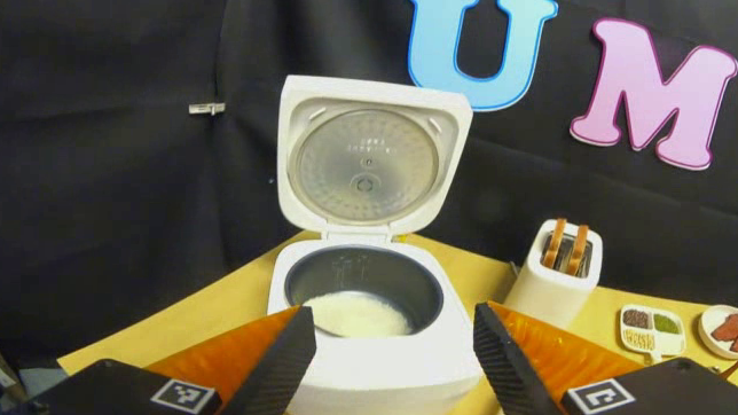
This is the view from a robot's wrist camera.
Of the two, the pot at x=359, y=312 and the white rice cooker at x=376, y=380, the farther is the pot.
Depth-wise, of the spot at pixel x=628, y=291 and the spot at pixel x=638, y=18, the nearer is the spot at pixel x=638, y=18.
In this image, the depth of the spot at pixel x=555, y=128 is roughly 26 inches.
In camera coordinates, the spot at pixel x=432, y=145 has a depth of 18 inches.
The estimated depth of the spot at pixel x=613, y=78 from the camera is 22 inches.
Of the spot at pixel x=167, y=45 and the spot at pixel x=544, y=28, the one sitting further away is the spot at pixel x=167, y=45.
